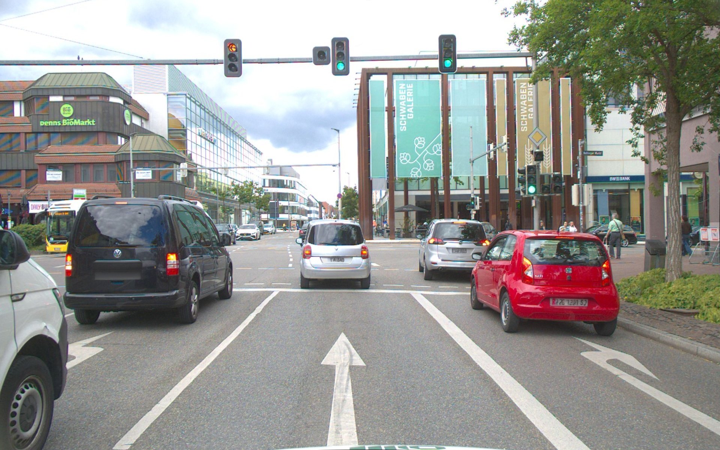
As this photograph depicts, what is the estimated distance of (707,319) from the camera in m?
8.67

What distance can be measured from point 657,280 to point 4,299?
12.1 metres

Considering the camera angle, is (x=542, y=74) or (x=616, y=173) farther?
(x=616, y=173)

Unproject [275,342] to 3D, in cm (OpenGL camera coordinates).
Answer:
(-116, -149, -780)

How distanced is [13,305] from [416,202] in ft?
203

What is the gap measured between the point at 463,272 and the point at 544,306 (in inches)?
335

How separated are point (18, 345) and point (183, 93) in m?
75.1

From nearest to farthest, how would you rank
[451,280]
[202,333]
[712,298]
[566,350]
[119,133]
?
[566,350] < [202,333] < [712,298] < [451,280] < [119,133]

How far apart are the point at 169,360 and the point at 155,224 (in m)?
4.55

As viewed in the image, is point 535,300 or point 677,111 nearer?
point 535,300

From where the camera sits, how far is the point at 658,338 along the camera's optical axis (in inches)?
339

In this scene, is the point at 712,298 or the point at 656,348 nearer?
the point at 656,348

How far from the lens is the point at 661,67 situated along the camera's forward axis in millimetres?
12887

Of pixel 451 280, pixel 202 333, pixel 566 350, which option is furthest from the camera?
pixel 451 280

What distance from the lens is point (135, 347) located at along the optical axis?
7.39 meters

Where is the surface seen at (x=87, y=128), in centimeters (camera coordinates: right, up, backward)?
(-2765, 874, -6008)

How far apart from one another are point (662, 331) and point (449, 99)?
133 ft

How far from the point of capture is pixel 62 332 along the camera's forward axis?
398cm

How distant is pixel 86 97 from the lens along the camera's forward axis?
197 feet

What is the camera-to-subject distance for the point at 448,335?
8468 mm

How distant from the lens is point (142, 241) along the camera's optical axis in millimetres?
10507

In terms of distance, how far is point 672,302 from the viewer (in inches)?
390

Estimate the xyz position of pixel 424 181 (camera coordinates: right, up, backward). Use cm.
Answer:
(565, 362, -5808)
